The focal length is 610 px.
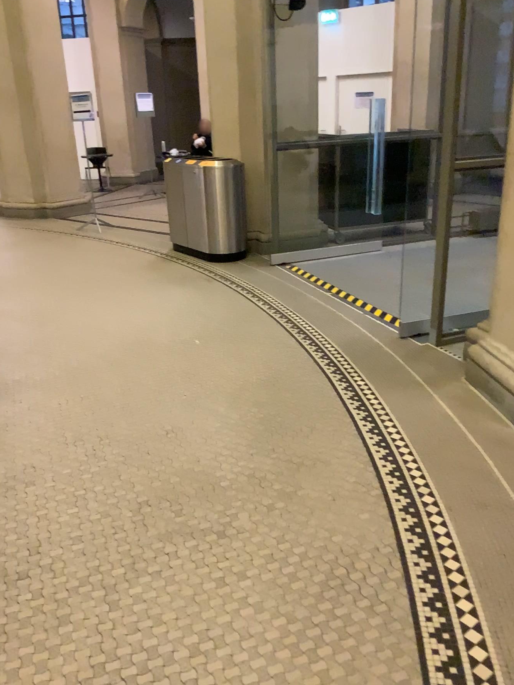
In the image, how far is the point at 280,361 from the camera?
3876 millimetres

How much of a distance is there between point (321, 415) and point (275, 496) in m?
0.73

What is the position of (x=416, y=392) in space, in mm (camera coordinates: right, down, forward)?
(882, 277, 3392)

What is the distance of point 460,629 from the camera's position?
1.87 metres

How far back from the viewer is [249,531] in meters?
2.34

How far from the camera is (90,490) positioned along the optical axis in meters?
2.62

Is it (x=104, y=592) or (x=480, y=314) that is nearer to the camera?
(x=104, y=592)

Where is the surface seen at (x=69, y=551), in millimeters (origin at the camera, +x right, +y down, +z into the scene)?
(-689, 770, 2263)

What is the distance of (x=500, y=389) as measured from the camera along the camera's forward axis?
124 inches

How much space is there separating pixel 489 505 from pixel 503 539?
20 cm

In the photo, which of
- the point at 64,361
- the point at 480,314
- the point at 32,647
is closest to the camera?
the point at 32,647

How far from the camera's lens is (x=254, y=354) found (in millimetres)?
3981

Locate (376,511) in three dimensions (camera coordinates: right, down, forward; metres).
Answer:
(0.47, 0.66, 2.42)

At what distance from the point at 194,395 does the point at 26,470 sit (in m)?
1.00

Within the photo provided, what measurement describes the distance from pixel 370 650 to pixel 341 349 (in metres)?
2.37

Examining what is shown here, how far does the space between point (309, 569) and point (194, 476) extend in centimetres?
76

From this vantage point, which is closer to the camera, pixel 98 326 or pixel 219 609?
pixel 219 609

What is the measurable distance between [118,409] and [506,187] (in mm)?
2309

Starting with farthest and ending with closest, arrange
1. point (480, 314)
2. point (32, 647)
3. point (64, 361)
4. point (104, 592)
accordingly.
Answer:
point (480, 314)
point (64, 361)
point (104, 592)
point (32, 647)

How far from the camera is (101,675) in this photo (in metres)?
1.76

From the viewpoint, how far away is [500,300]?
3.26 m

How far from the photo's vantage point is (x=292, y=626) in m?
1.90
